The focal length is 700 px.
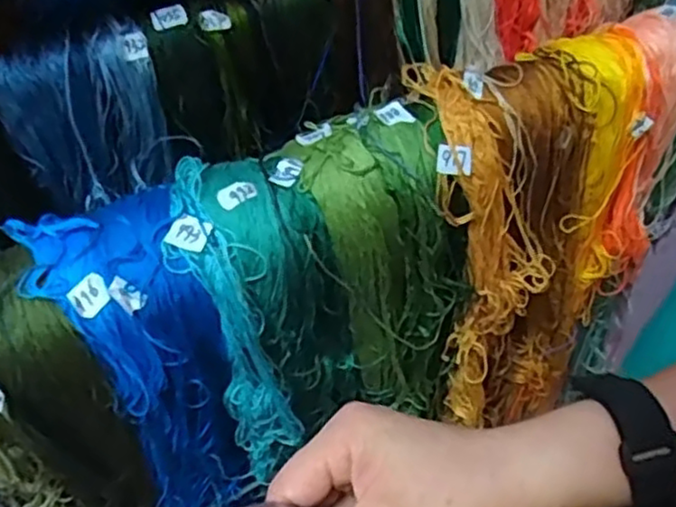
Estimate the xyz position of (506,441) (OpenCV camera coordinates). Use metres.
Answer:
(0.068, 0.076, 0.278)

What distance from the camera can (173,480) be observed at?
0.522m

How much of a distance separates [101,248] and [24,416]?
10.4 cm

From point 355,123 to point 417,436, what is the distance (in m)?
0.262

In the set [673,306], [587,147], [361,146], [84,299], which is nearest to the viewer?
[84,299]

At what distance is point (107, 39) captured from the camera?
51.7 centimetres

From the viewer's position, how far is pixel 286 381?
0.505 m

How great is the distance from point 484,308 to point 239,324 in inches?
8.41

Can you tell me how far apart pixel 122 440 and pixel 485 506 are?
0.940 ft

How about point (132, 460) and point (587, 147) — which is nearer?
point (132, 460)

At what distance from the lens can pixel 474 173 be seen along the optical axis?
47.8cm

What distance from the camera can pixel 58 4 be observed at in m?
0.487

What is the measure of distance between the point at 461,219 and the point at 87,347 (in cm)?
25.8

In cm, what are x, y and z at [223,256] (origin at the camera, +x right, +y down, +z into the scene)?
(-6.9, 0.2, 42.7)

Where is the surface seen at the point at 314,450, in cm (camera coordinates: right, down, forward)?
(-0.9, 8.0, 28.5)

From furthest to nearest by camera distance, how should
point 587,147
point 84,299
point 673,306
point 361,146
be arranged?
point 673,306 > point 587,147 > point 361,146 > point 84,299

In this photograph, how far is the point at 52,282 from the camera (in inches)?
16.00

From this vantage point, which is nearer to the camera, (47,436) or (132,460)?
(47,436)

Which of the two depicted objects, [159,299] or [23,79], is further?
[23,79]

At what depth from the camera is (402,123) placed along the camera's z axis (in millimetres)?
471

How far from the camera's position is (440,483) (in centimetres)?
26.2

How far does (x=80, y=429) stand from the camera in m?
0.444

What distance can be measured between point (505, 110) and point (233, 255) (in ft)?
0.707
